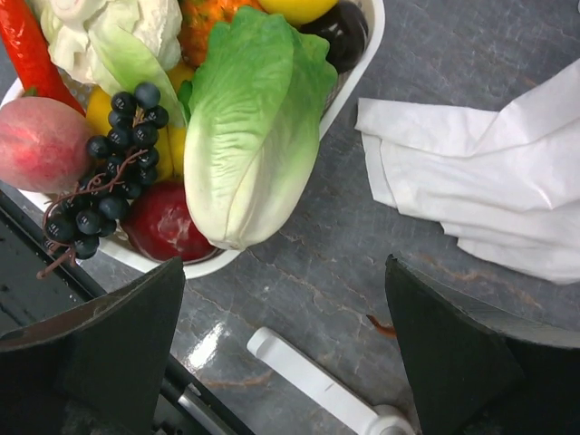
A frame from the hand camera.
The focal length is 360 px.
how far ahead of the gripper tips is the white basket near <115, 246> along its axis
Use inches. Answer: 3.6in.
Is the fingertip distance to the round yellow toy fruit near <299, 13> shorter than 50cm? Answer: yes
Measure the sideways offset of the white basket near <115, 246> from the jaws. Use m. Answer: Should be 0.141m left.
